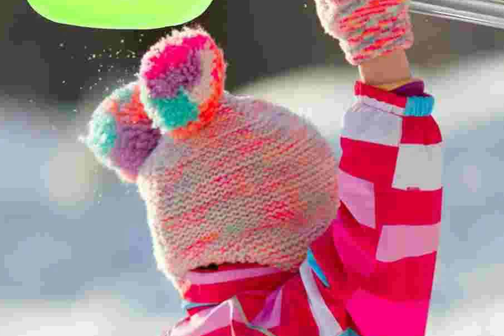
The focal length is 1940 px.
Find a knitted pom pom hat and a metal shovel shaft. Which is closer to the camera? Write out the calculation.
Knitted pom pom hat: pixel (213, 162), depth ≈ 206.9 cm
Metal shovel shaft: pixel (438, 3), depth ≈ 185.2 cm
Depths: 185.2 < 206.9
Closer: metal shovel shaft
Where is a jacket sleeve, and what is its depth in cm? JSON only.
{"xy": [381, 239], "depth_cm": 194.0}
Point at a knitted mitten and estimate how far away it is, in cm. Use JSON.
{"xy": [365, 3], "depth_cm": 190.2}
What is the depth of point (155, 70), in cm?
206.0
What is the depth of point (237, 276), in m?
2.089
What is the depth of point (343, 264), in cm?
196.9
